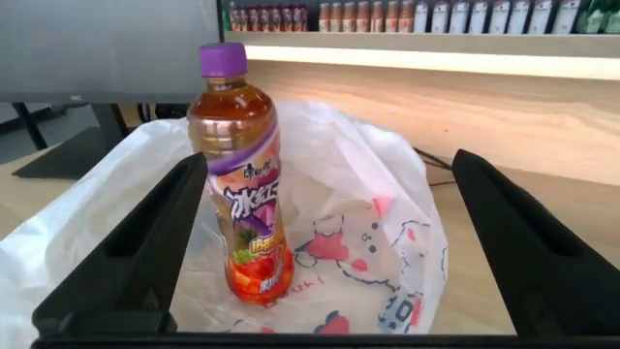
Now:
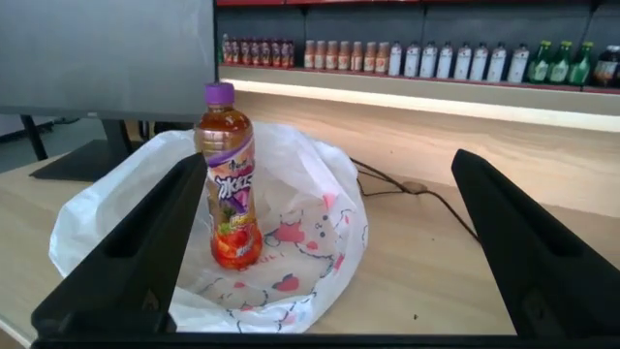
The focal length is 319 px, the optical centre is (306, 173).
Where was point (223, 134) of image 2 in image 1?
[232, 124]
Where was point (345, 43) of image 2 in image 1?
[363, 3]
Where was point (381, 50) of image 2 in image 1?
[404, 10]
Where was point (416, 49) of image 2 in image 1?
[444, 6]
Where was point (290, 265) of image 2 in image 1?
[333, 296]
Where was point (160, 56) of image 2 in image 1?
[149, 21]
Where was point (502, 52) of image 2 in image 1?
[547, 3]
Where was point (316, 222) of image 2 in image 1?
[363, 232]
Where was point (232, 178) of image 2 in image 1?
[250, 190]
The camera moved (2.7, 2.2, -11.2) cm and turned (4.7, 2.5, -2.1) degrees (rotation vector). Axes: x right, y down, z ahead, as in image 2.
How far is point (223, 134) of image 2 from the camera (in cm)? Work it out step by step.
Match in image 1: (232, 124)
Lens distortion: small
Corrected for the turn = (232, 124) rotated by (-4.7, -2.5, 2.1) degrees = (219, 147)
Disparity in y = 147 - 134 = 13 px
Pixels from centre = 147 - 173 = -26 px
Depth = (focal length · move down - pixels from centre · move ahead) / disparity = (319 · 2.2 - (-26) · (-11.2)) / 13 = (701.8 - 291.2) / 13 = 410.6 / 13 = 31.6 cm
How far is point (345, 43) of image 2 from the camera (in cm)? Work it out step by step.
Match in image 1: (363, 3)
Lens distortion: small
Corrected for the turn = (363, 3) rotated by (-4.7, -2.5, 2.1) degrees = (352, 38)
Disparity in x = 352 - 345 = 7 px, too small to triangulate
Depth ≈ 168.1 cm
